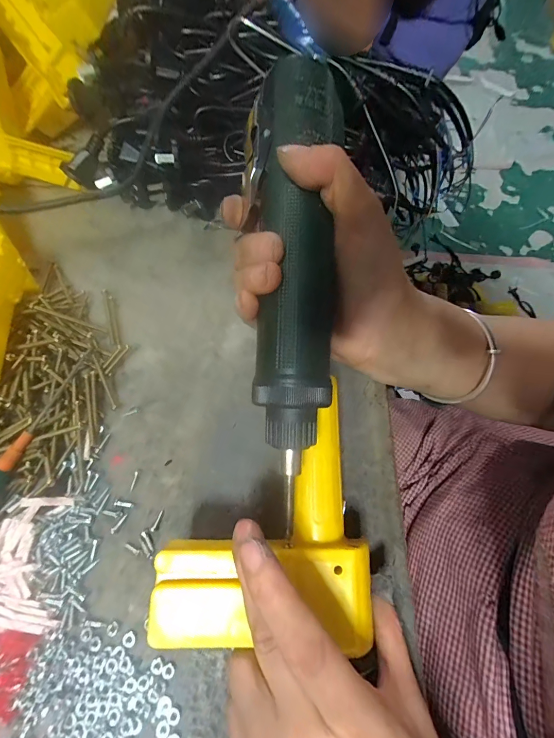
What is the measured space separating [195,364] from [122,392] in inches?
2.38

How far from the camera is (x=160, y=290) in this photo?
0.309 meters

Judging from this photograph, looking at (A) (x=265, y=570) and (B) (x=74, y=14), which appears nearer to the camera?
(A) (x=265, y=570)

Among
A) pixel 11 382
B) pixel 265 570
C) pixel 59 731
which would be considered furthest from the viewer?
pixel 11 382

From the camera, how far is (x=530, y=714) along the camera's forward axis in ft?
0.749

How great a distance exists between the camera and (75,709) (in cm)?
18.9

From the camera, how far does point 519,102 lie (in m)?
1.749

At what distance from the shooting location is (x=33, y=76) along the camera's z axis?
34.0 cm

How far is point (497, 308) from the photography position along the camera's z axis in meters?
1.197

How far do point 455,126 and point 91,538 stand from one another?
509mm

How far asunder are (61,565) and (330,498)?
0.580ft

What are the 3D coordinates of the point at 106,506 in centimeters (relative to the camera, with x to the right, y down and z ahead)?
(-11.7, 9.4, 23.2)

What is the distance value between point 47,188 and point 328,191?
338mm

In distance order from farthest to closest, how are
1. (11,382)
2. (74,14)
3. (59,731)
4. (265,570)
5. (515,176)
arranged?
(515,176) → (74,14) → (11,382) → (59,731) → (265,570)

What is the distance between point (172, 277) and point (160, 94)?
0.176m

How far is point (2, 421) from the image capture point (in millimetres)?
244

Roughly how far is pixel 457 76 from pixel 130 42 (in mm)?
2043

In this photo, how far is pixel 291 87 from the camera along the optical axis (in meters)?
0.175

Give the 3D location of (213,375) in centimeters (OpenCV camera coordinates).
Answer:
(-5.1, 0.5, 27.4)

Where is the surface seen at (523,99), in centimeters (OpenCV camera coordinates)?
(127.5, -139.2, 175.5)

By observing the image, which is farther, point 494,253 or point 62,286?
point 494,253

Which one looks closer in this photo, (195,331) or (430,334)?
(430,334)

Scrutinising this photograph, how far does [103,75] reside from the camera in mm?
319
